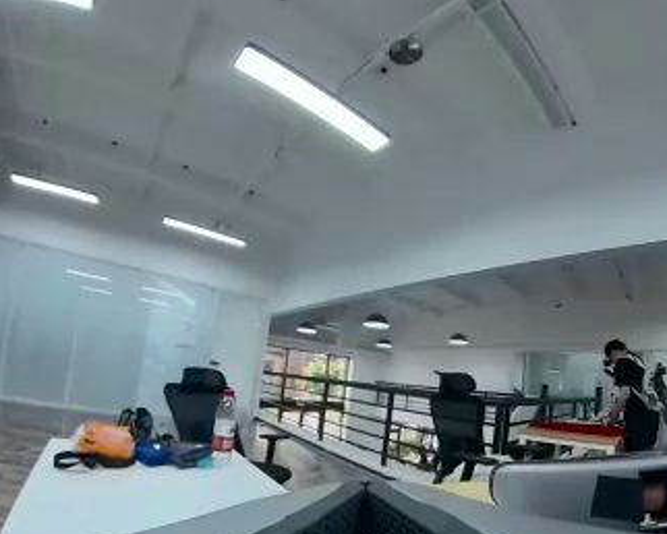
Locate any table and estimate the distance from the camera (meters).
92,506, 0.42 m
